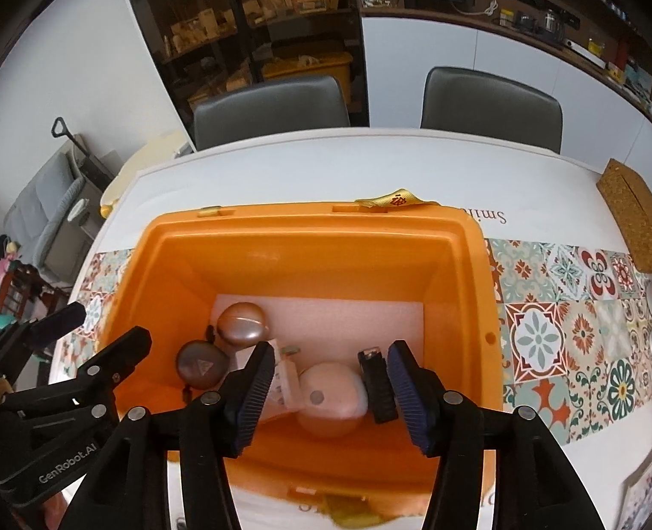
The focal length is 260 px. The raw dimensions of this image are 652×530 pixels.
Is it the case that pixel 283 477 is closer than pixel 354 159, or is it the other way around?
pixel 283 477

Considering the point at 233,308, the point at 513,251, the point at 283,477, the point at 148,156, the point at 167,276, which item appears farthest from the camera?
the point at 148,156

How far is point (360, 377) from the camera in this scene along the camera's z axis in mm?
227

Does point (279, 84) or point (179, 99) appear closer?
point (279, 84)

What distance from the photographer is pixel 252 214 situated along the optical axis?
0.199 m

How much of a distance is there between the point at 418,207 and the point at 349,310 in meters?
0.146

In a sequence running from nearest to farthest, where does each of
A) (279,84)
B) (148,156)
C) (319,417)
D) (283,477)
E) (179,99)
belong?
(283,477) < (319,417) < (279,84) < (179,99) < (148,156)

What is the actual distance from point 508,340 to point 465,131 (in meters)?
0.469

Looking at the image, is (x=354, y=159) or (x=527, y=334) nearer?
(x=527, y=334)

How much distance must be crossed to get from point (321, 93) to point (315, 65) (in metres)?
0.566

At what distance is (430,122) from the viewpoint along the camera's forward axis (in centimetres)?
49.0

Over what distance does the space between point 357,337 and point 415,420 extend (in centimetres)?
19.6

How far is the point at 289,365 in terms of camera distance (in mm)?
227

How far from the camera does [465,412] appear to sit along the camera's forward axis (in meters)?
0.064

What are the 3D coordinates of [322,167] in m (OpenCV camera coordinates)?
(-0.006, -0.173, 0.448)

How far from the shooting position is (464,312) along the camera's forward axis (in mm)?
146

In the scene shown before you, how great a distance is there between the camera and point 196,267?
10.40 inches

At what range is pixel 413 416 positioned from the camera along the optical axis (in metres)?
0.076

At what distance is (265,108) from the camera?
1.686ft

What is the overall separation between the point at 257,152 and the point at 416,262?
0.445 m

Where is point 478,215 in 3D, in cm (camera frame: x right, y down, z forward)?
(22.9, -7.7, 34.7)

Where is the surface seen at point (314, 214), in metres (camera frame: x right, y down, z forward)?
(-0.008, -0.037, 0.189)

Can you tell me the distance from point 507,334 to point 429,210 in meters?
0.198
